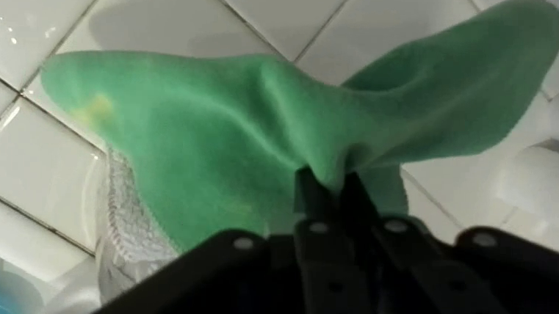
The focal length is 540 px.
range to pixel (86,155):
30.3 cm
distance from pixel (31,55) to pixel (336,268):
23.3 cm
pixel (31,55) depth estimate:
27.5 cm
